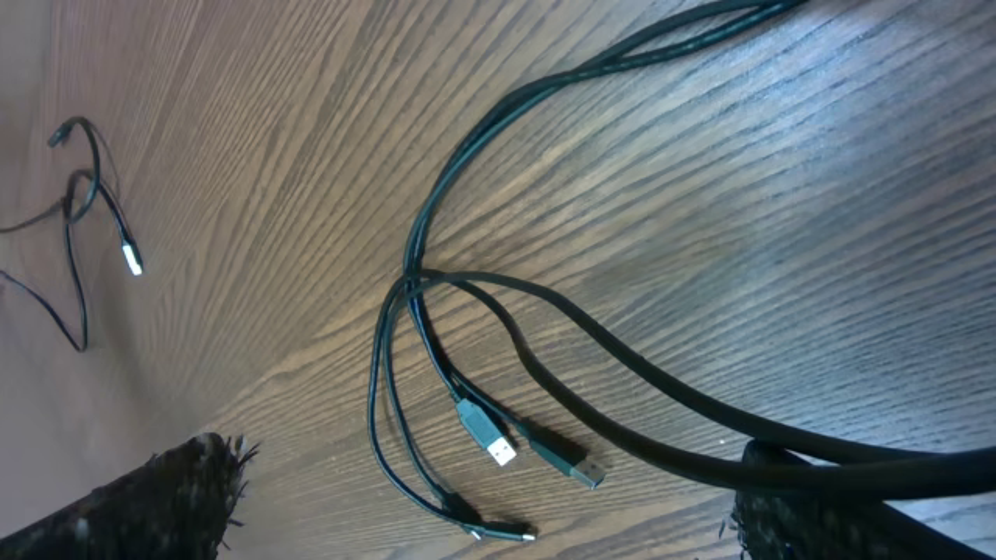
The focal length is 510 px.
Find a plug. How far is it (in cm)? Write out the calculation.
Pixel: (475, 419)
Edge pixels: (460, 400), (508, 461)
Span in the image = sqrt((508 - 460)^2 + (461 - 400)^2) = 78 px
Actual span: about 4.3 cm
Depth = focal length * actual span / span in the image = 510 * 4.3 / 78 = 28.1 cm
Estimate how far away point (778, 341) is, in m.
0.186
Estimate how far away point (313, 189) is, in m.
0.308
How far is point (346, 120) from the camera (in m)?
0.277
